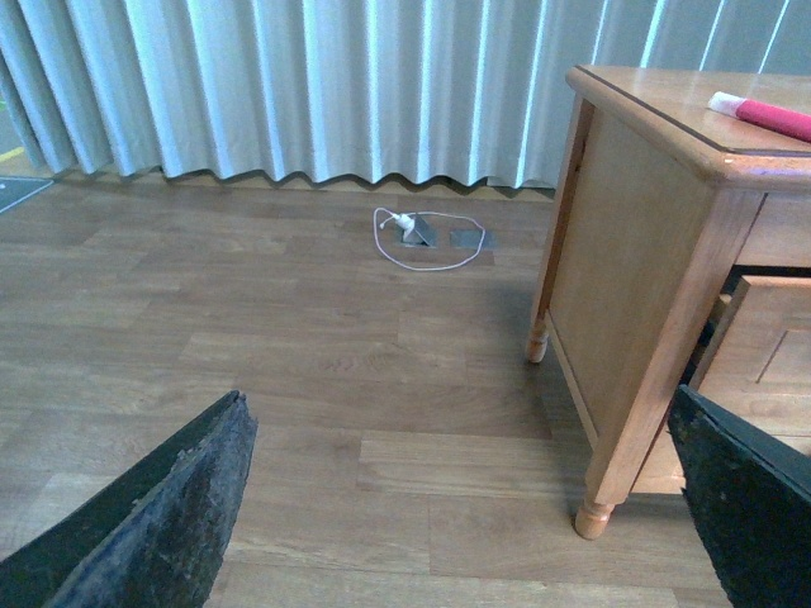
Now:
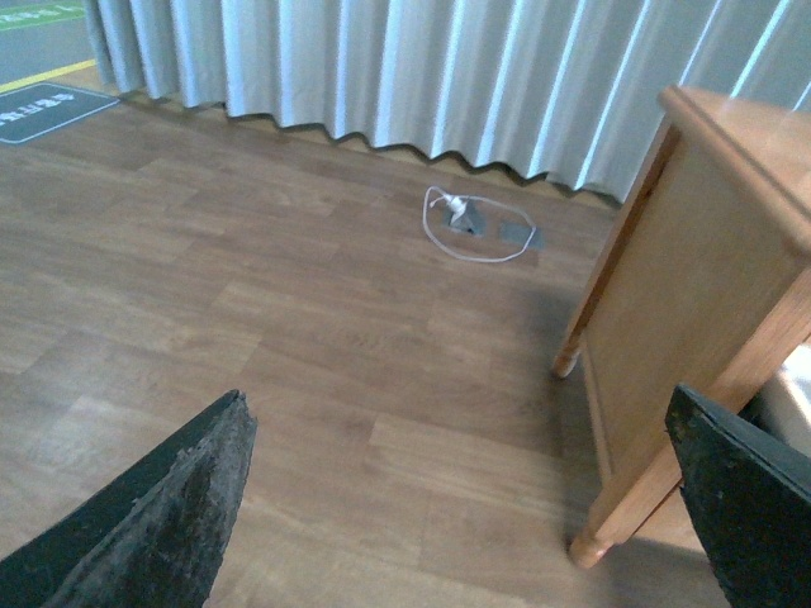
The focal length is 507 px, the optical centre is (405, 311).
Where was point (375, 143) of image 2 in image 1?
[317, 179]
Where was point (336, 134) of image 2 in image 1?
[277, 177]
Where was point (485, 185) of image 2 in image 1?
[430, 199]
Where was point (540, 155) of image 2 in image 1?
[476, 162]
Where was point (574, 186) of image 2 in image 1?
[514, 185]
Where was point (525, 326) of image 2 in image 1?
[492, 322]
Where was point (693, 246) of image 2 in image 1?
[624, 202]
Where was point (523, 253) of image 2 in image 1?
[478, 255]
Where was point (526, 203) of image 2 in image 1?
[472, 209]
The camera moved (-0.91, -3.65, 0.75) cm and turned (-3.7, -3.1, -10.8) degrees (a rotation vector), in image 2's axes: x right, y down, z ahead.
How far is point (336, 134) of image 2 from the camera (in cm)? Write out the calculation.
In image 1: (277, 177)
Lens distortion: small
Corrected for the turn = (277, 177) rotated by (3.7, 3.1, 10.8) degrees = (334, 124)
Parallax in y = 124 − 134 = -10 px
Pixels from centre = 124 − 311 = -187 px
Depth = (focal length × move down − pixels from centre × move ahead) ÷ parallax = (507 × (-3.65) − (-187) × 0.75) ÷ (-10) = (-1850.55 − (-140.25)) ÷ (-10) = -1710.3 ÷ (-10) = 171.0 cm
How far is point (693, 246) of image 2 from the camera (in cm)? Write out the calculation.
In image 1: (624, 202)
Lens distortion: small
Corrected for the turn = (624, 202) rotated by (3.7, 3.1, 10.8) degrees = (681, 212)
Parallax in y = 212 − 246 = -34 px
Pixels from centre = 212 − 311 = -99 px
Depth = (focal length × move down − pixels from centre × move ahead) ÷ parallax = (507 × (-3.65) − (-99) × 0.75) ÷ (-34) = (-1850.55 − (-74.25)) ÷ (-34) = -1776.3 ÷ (-34) = 52.2 cm
